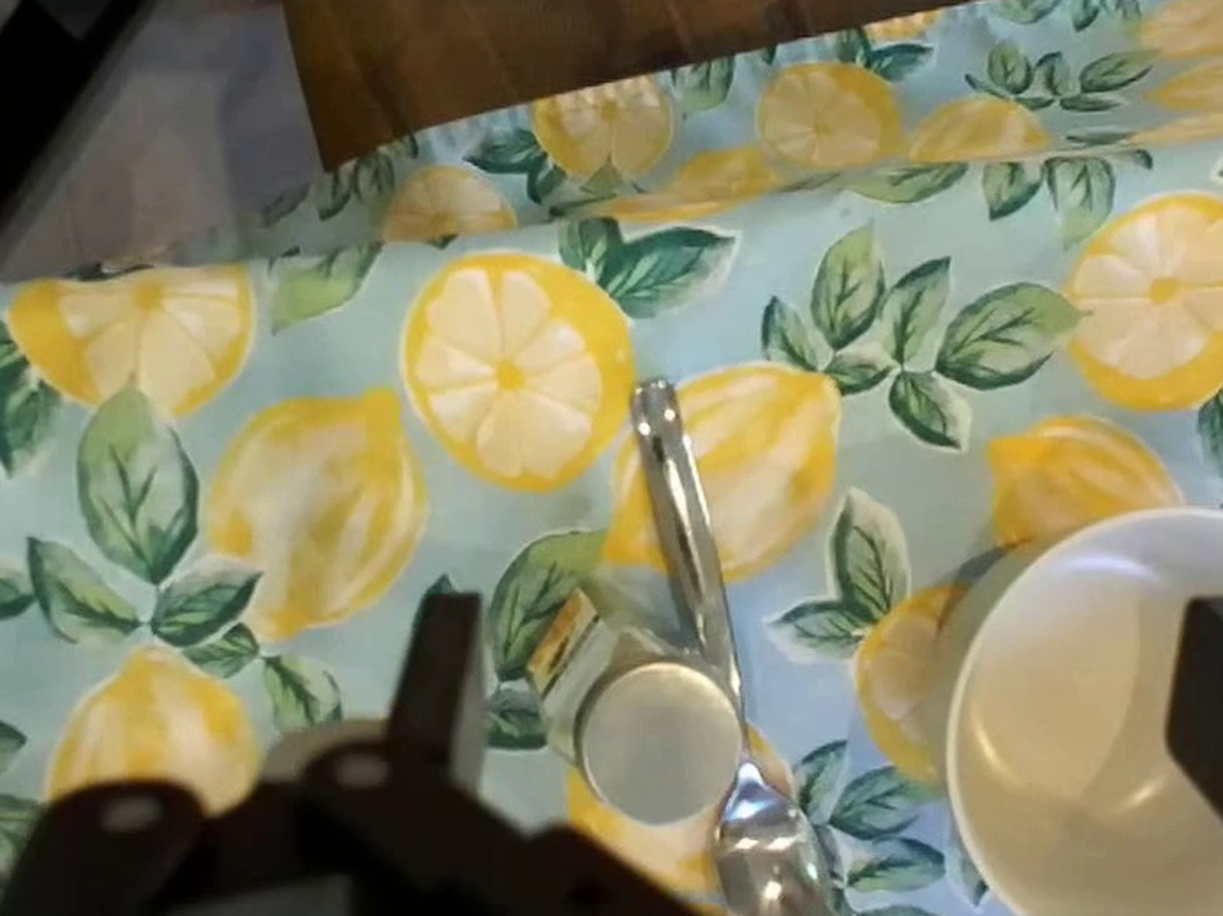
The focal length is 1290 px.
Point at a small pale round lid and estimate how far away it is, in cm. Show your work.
Position in the image: (656, 726)
Endpoints: (587, 779), (733, 706)
Size in the image = √((733 - 587)² + (779 - 706)²) = 163 px
Actual size ≈ 4.2 cm
Distance = focal length · actual size / size in the image = 1290 · 4.2 / 163 = 33.2 cm
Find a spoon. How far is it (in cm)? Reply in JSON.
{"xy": [774, 871], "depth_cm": 43.1}
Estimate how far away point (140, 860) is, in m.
0.102
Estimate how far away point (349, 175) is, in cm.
69.3
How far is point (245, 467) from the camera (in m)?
0.413
